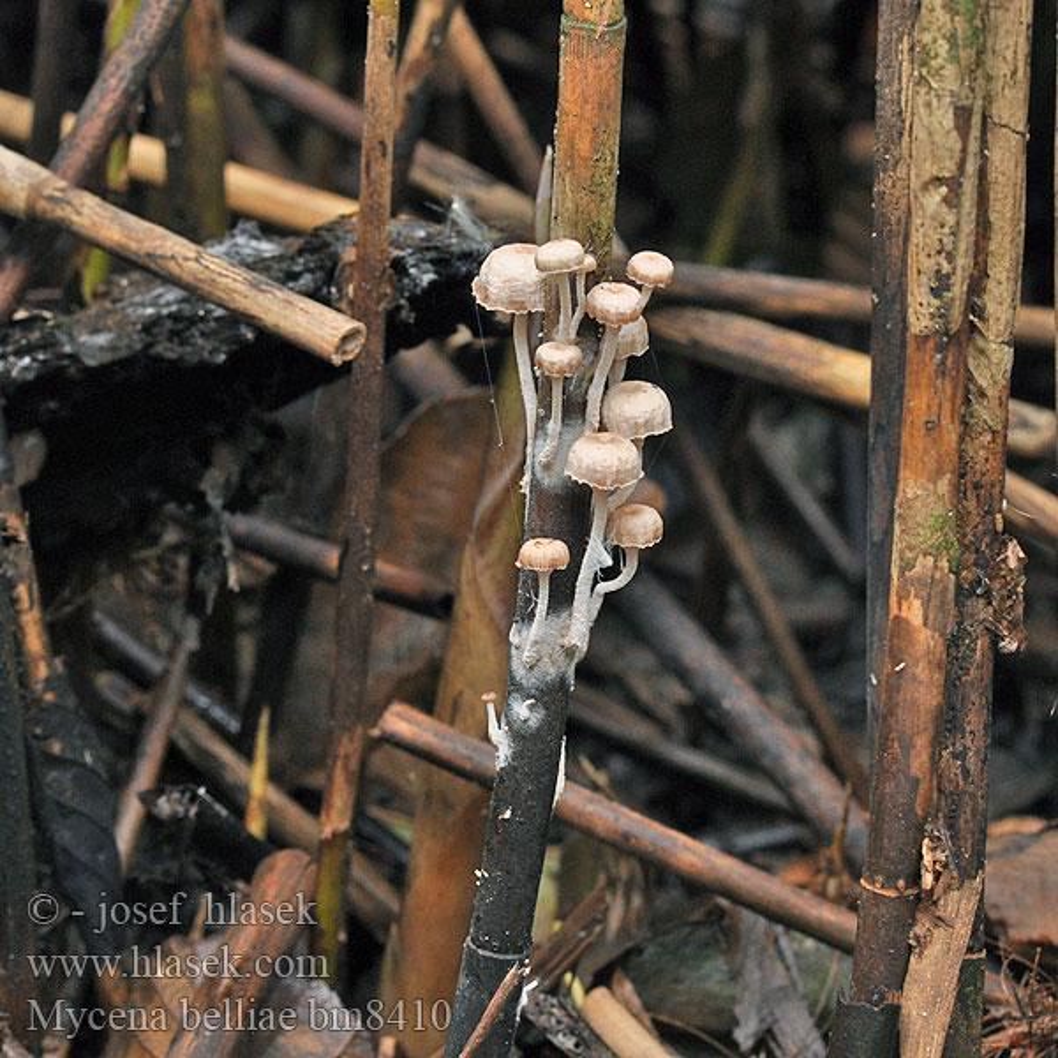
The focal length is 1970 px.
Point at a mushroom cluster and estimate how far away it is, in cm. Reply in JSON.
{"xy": [603, 411], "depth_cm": 21.9}
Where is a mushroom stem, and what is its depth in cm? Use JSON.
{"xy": [526, 390], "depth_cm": 22.2}
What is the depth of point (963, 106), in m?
0.217
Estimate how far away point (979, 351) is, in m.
0.226
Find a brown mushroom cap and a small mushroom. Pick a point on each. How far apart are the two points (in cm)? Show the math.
Brown mushroom cap: pixel (603, 461), depth ≈ 21.2 cm
Small mushroom: pixel (517, 300), depth ≈ 21.6 cm
Difference across the image ≈ 2.0 cm
Depth difference = 21.6 - 21.2 = 0.4 cm
Distance = sqrt(difference across the image^2 + depth difference^2) = sqrt(2.0^2 + 0.4^2) = 2.0 cm
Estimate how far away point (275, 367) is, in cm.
30.1
